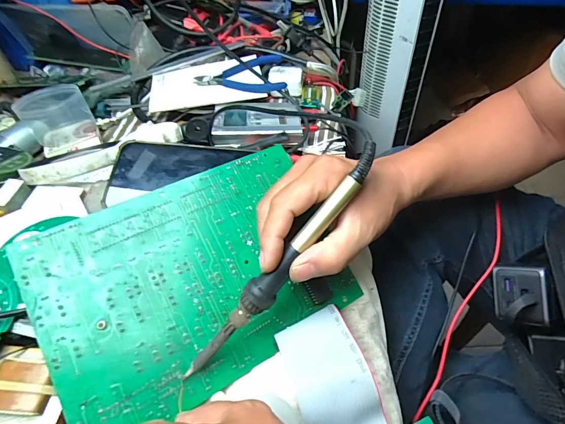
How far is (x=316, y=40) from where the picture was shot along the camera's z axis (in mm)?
595

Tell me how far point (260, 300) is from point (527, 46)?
1.29m

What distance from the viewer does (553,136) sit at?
12.50 inches

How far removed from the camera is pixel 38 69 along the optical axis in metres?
0.53

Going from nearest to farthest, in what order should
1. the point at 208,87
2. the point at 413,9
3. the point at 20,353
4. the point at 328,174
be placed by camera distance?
the point at 328,174
the point at 20,353
the point at 208,87
the point at 413,9

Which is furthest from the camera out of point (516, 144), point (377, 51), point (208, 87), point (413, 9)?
point (377, 51)

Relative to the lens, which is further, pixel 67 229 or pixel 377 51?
pixel 377 51

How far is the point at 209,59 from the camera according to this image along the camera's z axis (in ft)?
1.62

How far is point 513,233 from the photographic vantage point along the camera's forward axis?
0.40m

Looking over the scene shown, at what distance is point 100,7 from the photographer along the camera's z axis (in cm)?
46.0

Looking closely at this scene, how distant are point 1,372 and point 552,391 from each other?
0.42 meters

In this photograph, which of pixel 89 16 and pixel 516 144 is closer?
pixel 516 144

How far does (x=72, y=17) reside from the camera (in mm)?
480

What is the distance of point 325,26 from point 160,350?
1.932 feet

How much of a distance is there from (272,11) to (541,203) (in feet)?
1.60

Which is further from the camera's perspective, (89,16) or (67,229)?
(89,16)

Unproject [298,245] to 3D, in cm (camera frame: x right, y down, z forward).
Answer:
(1.3, 2.2, 25.4)

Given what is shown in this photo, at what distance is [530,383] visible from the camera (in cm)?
31.6

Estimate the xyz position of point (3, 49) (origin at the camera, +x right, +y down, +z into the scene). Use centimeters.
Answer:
(-38.1, -23.0, 54.0)

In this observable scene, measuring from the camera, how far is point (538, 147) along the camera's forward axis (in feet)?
1.08

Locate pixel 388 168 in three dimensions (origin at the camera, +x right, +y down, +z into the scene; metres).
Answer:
(0.092, -0.038, 0.296)

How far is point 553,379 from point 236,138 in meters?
0.39

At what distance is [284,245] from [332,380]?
0.307ft
